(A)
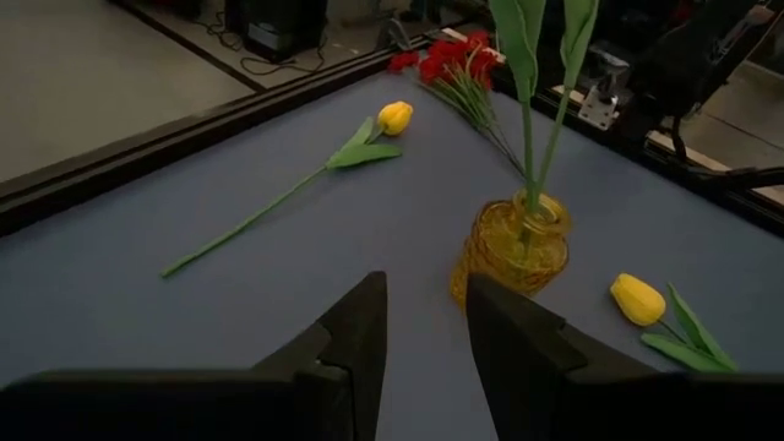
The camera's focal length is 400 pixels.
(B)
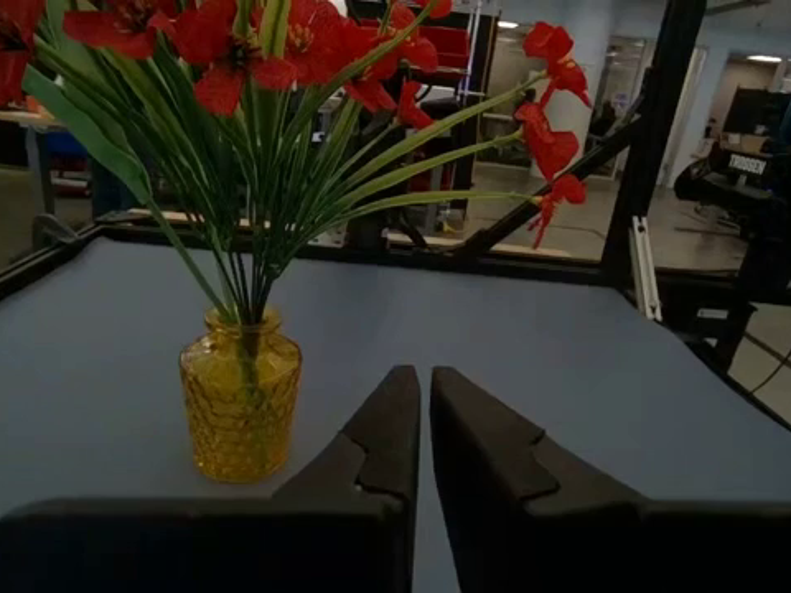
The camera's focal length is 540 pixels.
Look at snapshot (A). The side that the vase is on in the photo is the right.
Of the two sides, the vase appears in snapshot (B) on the left.
